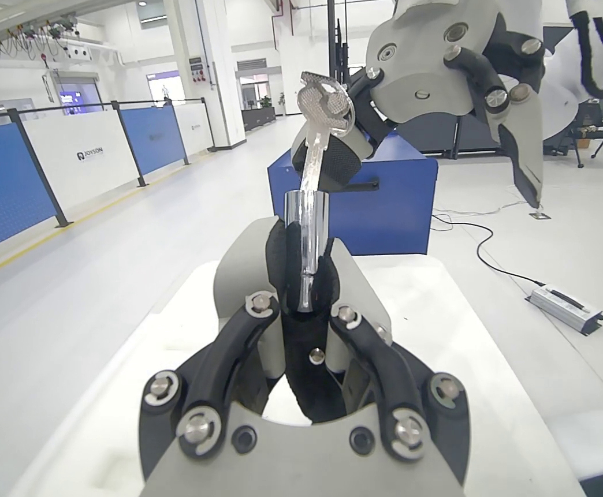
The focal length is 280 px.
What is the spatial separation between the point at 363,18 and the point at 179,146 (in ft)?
15.739

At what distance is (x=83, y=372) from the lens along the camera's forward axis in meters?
1.197

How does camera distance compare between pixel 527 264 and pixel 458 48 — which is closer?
pixel 458 48

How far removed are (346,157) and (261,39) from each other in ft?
26.290

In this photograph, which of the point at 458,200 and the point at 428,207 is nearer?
the point at 428,207

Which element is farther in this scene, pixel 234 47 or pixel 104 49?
pixel 234 47

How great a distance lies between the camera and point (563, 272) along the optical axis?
4.875ft

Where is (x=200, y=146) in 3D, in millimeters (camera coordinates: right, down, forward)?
(-2132, -2137, 5775)

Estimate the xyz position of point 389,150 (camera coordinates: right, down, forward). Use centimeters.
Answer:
(25.2, -28.1, 77.9)

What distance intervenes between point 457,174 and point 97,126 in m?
4.484

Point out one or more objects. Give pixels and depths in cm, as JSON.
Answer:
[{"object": "lock", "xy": [305, 224], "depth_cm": 11.4}]

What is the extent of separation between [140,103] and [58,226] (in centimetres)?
235.4

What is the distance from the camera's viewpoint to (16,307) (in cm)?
167.0

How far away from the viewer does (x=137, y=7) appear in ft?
16.450

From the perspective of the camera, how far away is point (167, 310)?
0.562m

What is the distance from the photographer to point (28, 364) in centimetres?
125.5

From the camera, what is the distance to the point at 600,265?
150.0 centimetres

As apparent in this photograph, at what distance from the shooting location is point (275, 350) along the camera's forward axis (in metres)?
0.091
